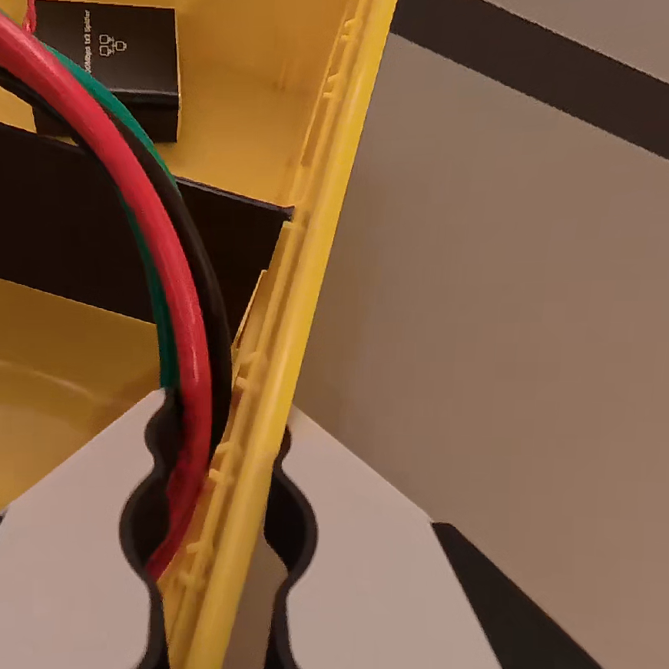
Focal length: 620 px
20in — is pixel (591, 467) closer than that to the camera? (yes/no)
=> Yes.
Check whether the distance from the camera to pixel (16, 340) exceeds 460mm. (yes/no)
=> No.
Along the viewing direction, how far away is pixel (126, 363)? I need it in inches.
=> Roughly 8.3in.
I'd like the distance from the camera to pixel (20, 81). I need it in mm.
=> Roughly 136mm.
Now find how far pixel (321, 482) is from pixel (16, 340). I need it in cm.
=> Roughly 15.2cm.
